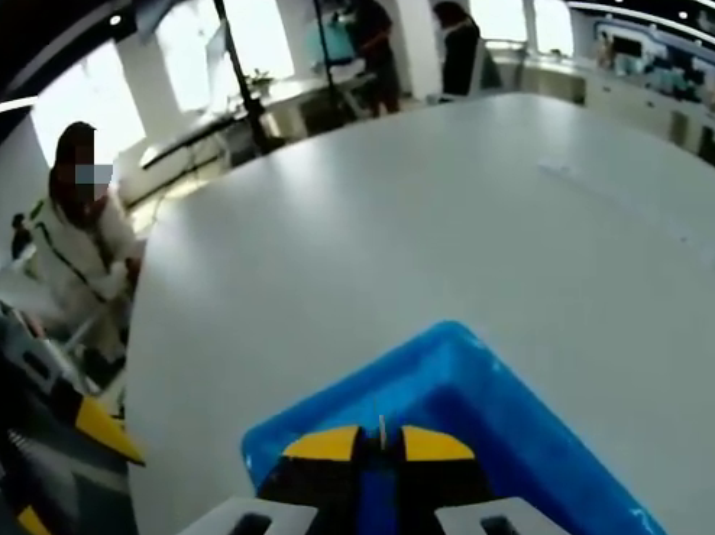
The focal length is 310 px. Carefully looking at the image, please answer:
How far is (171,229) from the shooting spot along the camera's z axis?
462 mm

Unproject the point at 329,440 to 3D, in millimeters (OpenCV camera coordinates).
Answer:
(-10, 57, 90)

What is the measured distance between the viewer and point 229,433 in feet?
0.592

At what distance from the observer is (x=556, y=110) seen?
2.059 feet

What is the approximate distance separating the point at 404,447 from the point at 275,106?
6.601 feet

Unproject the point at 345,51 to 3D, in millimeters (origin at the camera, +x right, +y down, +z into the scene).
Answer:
(-94, -1267, 1479)

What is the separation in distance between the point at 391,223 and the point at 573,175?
0.288 m

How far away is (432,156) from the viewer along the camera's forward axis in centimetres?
45.5

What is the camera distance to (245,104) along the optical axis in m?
0.741

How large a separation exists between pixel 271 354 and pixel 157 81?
13.583 ft

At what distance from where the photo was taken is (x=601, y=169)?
35.7cm

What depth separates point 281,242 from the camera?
347 mm

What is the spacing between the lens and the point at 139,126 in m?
2.827

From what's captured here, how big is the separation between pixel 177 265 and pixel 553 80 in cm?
313.4

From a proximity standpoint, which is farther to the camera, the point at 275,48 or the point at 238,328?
the point at 275,48

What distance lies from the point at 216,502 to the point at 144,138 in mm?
4211

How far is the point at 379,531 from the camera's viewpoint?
0.116m

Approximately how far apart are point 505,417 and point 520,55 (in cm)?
185.1

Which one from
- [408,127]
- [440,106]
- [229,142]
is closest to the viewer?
[408,127]

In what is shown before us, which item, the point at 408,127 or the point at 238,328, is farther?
the point at 408,127

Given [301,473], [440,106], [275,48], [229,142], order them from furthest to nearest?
[275,48] > [229,142] > [440,106] > [301,473]

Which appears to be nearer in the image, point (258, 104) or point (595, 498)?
point (595, 498)

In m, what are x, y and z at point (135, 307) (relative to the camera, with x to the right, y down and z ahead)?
(-0.283, 0.047, 0.314)
